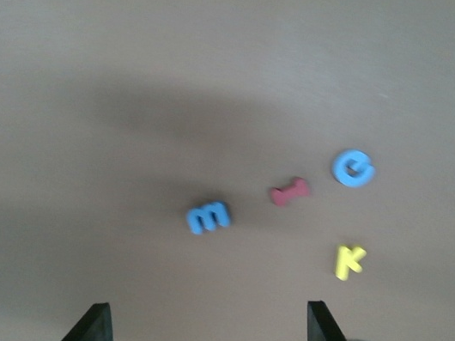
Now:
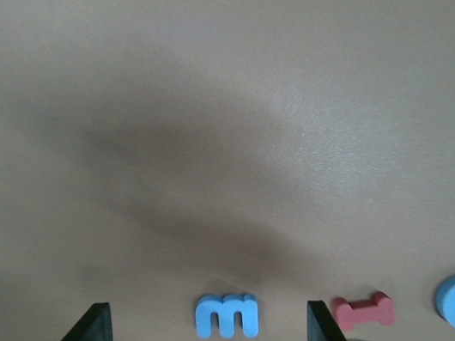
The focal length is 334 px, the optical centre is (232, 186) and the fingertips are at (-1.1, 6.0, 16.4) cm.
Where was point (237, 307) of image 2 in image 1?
[211, 210]
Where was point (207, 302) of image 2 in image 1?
[192, 211]
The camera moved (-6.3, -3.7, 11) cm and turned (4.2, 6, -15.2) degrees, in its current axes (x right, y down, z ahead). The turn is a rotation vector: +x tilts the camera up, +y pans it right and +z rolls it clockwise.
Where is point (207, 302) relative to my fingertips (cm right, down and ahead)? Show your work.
In image 1: (192, 211)
Lens distortion: small
Without the rotation = (192, 211) rotated by (-4.2, -6, 15.2) degrees = (147, 220)
Disparity in y = 220 − 302 = -82 px
Pixels from centre = 220 − 186 = 34 px
Depth = (focal length × move down − pixels from centre × move ahead) / disparity = (334 × (-3.7) − 34 × 11) / (-82) = (-1235.8 − 374) / (-82) = -1609.8 / (-82) = 19.6 cm
Right of the camera = (x − centre x) × depth / focal length = (207 − 232) × 19.6 / 334 = -1.5 cm
Down from the camera = (y − centre y) × depth / focal length = (302 − 186) × 19.6 / 334 = 6.8 cm
From the fingertips = (right, down, depth) − fingertips = (-1.5, 6.8, 19.6) − (-1.1, 6.0, 16.4) = (-0.4, 0.8, 3.2) cm
Between the fingers? no
